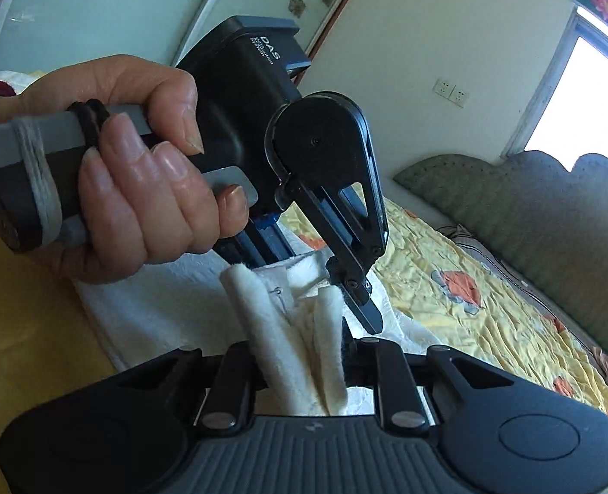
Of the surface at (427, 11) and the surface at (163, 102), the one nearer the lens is the surface at (163, 102).
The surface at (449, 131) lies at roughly 4 feet from the camera.
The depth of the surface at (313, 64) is 5 feet.
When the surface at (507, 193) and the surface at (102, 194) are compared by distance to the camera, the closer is the surface at (102, 194).
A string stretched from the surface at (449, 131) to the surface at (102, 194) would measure 5 feet.
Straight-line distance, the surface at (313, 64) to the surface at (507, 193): 4 feet.
